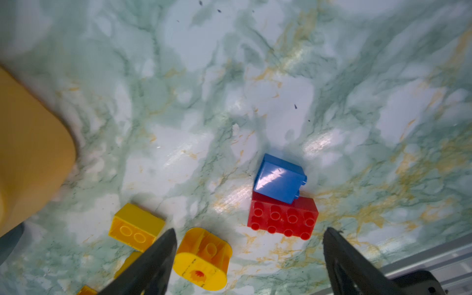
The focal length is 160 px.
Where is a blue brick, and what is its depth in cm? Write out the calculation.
Location: (281, 177)
Edges: (258, 171), (299, 187)
Apparent size = sqrt((299 - 258)^2 + (187 - 171)^2) = 44 px
True size ≈ 3.9 cm
Distance from the camera = focal length * true size / apparent size = 160 * 3.9 / 44 = 14.2 cm
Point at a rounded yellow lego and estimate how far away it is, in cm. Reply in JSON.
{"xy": [204, 254], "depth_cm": 17.4}
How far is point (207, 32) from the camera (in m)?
0.127
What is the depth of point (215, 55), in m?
0.132
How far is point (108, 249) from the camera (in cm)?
22.4
